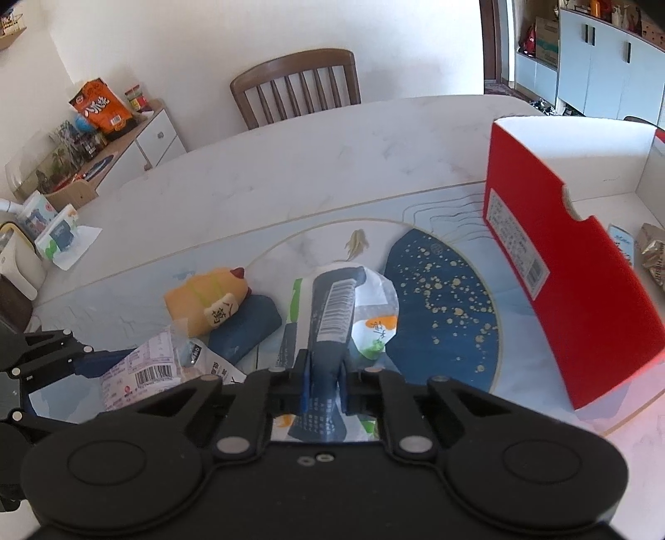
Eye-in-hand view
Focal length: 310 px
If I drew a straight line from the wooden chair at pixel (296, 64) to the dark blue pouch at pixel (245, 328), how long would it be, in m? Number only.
1.021
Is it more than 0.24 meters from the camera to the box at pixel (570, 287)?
no
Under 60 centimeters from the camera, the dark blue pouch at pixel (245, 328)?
yes
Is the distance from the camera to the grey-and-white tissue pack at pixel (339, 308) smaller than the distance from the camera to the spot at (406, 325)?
yes
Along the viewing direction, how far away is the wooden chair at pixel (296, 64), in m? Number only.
0.883
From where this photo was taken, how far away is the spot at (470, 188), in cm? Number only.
31.0
